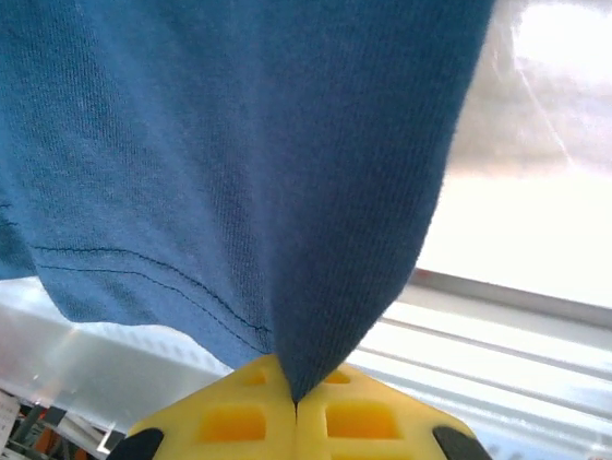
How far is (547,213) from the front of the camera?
10.9 centimetres

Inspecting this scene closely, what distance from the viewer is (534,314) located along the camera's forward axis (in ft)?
0.46

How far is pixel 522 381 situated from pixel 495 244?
0.08 meters

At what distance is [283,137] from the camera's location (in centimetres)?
9.0

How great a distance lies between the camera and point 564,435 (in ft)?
0.63

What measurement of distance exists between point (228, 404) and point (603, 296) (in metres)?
0.11

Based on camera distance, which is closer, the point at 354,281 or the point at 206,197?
the point at 354,281

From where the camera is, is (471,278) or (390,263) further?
(471,278)

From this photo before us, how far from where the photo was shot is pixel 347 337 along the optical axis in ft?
0.29

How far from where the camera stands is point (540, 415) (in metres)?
0.19

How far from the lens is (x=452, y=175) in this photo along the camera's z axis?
0.11 metres

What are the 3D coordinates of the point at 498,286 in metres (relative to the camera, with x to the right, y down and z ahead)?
(0.060, 0.018, 0.136)

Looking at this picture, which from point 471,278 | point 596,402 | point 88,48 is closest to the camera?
point 88,48

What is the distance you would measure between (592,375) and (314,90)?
5.53 inches

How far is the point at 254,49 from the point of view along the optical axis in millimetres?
87

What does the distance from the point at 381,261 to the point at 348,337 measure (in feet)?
0.06

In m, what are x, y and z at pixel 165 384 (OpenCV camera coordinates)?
(-0.115, 0.125, 0.346)

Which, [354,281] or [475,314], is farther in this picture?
[475,314]

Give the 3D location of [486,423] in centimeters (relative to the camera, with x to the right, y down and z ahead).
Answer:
(8.6, 9.2, 20.9)

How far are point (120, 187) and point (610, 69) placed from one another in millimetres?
130

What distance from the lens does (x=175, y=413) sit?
0.07m

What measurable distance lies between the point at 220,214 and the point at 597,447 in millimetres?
192

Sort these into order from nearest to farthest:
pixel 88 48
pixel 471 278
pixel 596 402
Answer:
pixel 88 48, pixel 471 278, pixel 596 402
